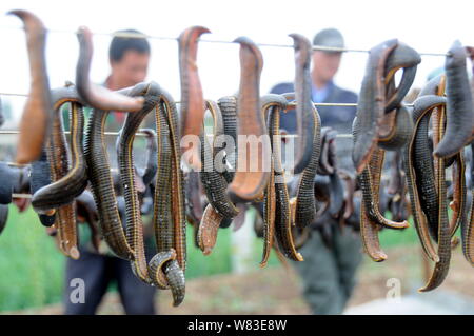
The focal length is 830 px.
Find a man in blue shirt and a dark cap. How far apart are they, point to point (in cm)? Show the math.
Man in blue shirt: at (344, 243), depth: about 424.2 cm
Dark cap: at (329, 38), depth: about 403.8 cm
Difference in the image plane: about 102.9 cm
Depth difference = 424.2 - 403.8 = 20.4 cm
Total distance = sqrt(difference in the image plane^2 + depth difference^2) = sqrt(102.9^2 + 20.4^2) = 104.9 cm
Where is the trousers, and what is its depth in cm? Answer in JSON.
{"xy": [101, 281], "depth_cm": 369.2}
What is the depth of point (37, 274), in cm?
561.3
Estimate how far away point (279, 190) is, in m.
2.511
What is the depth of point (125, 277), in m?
3.667
